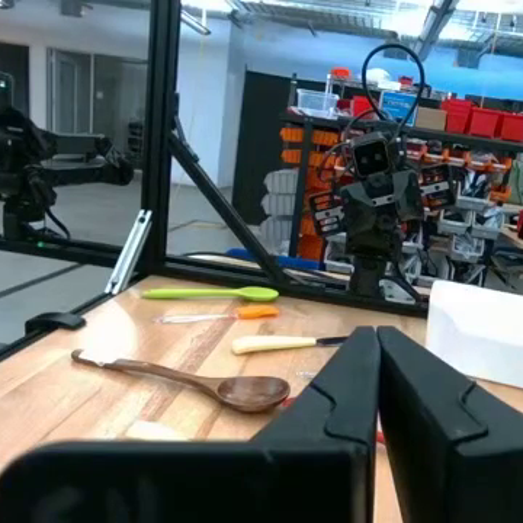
Ignoring left-right and up-down, how far ahead of the fingers along the tool axis is the wooden spoon at <246, 392> (mm)? Answer in JSON.
Answer: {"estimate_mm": 280}
For alignment with the wooden spoon at <246, 392>, how should the TCP move sideways and vertically in the tool frame (mm)? Answer in JSON. Positive means right and down.
Answer: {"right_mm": -90, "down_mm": 216}
